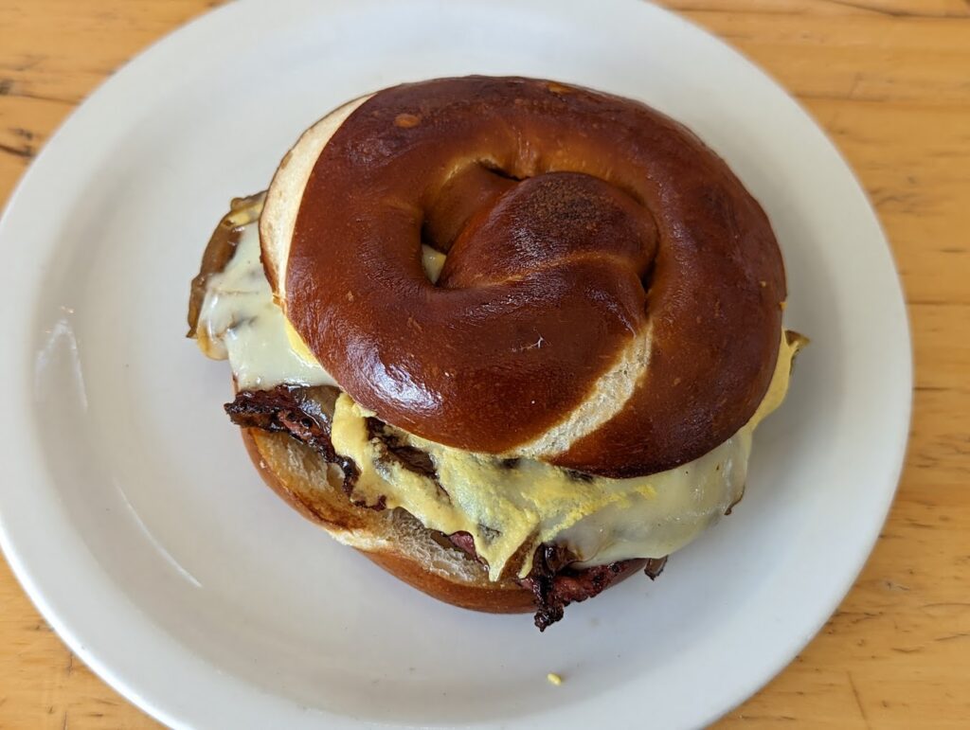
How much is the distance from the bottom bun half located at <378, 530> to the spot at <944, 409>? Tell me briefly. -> Just about 159 mm.
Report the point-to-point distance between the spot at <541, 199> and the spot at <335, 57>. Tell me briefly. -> approx 132 mm
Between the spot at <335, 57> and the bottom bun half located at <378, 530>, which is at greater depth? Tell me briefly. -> The spot at <335, 57> sits farther back.
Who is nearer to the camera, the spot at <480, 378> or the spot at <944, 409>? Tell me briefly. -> The spot at <480, 378>, by the look of it.
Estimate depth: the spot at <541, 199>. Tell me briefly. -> Approximately 227 mm.
